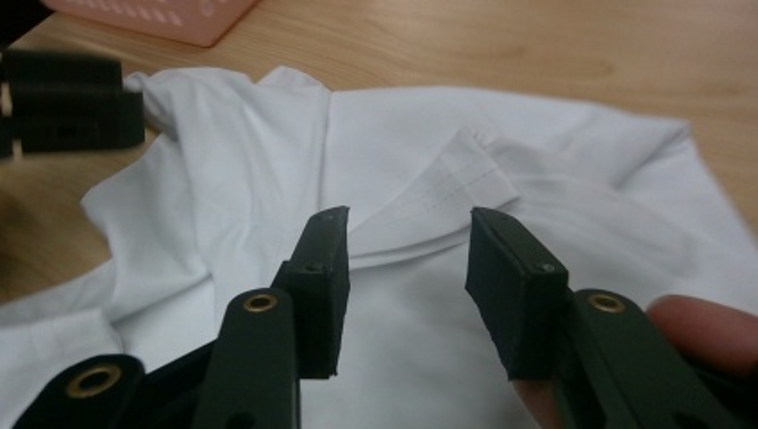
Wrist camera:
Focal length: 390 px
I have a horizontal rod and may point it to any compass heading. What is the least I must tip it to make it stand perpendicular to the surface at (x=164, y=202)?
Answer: 88 deg
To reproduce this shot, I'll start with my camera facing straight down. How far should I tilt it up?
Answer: 32 deg
